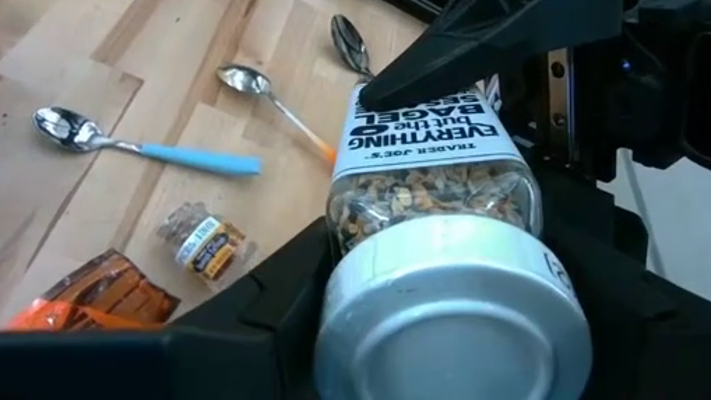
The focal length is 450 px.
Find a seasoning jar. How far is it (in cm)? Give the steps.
Pixel: (213, 248)
Edge pixels: (188, 269), (223, 219)
Span in pixels = √((223 - 188)² + (269 - 219)²) = 61 px
Real span ≈ 3.8 cm
Distance = focal length × real span / span in pixels = 450 × 3.8 / 61 = 28.0 cm
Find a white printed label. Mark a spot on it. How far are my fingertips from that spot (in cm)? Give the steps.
Where the fingertips would meet: at (431, 233), depth ≈ 11.0 cm
White printed label: at (443, 133), depth ≈ 10.3 cm
Forward = object depth - fingertip depth = 10.3 - 11.0 = -0.7 cm
Right of the fingertips ≈ 0.2 cm
Down from the fingertips ≈ -2.4 cm
Straight-line distance = √(forward² + right² + down²) = √((-0.7)² + 0.2² + (-2.4)²) = 2.5 cm
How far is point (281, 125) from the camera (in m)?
0.42
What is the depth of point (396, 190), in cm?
8.7
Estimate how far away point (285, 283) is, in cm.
7.1
